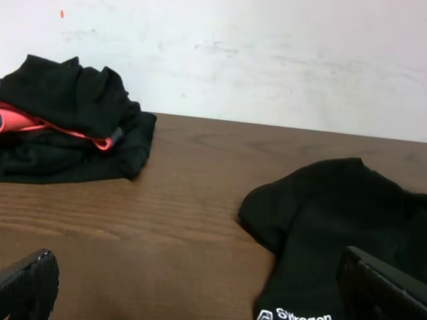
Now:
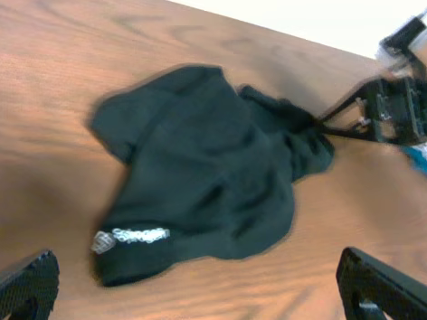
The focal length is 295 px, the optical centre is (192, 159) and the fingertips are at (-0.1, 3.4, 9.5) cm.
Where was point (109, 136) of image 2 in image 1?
[258, 224]
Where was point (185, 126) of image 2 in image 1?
[331, 209]
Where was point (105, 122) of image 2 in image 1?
[252, 211]
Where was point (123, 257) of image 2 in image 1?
out of view
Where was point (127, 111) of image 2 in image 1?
[272, 198]
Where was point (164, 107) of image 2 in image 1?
[306, 194]
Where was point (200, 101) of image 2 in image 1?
[343, 186]
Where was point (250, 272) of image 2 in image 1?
out of view
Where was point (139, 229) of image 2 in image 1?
[300, 310]
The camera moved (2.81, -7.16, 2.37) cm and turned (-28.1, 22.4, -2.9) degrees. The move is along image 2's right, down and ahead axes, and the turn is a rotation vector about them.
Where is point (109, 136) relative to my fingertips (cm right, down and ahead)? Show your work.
Match in image 1: (258, 224)
Lens distortion: small
With the camera's turn undone = (258, 224) rotated by (28.1, -22.4, 2.9) degrees = (139, 75)
Shift in y = 75 - 136 = -61 px
Pixels from centre = 75 - 159 = -84 px
Depth = (focal length · move down - pixels from centre · move ahead) / shift = (295 · (-7.16) - (-84) · 2.37) / (-61) = (-2112.2 - (-199.08)) / (-61) = -1913.12 / (-61) = 31.4 cm
Right of the camera = (x - centre x) · depth / focal length = (109 - 192) · 31.4 / 295 = -8.8 cm
Down from the camera = (y - centre y) · depth / focal length = (136 - 159) · 31.4 / 295 = -2.4 cm
Offset = (right, down, depth) - fingertips = (-8.8, -2.4, 31.4) - (-0.1, 3.4, 9.5) = (-8.7, -5.8, 21.9) cm
If I closed now, would that point be between the fingertips? no
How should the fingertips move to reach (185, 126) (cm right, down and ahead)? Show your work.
Match in image 1: (331, 209)
Lens distortion: small
With the camera's turn undone = (331, 209) rotated by (28.1, -22.4, 2.9) degrees = (208, 65)
Shift in y = 65 - 126 = -61 px
Pixels from centre = 65 - 159 = -94 px
Depth = (focal length · move down - pixels from centre · move ahead) / shift = (295 · (-7.16) - (-94) · 2.37) / (-61) = (-2112.2 - (-222.78)) / (-61) = -1889.42 / (-61) = 31.0 cm
Right of the camera = (x - centre x) · depth / focal length = (185 - 192) · 31.0 / 295 = -0.7 cm
Down from the camera = (y - centre y) · depth / focal length = (126 - 159) · 31.0 / 295 = -3.5 cm
Offset = (right, down, depth) - fingertips = (-0.7, -3.5, 31.0) - (-0.1, 3.4, 9.5) = (-0.6, -6.9, 21.5) cm
If I closed now, would that point be between the fingertips? no
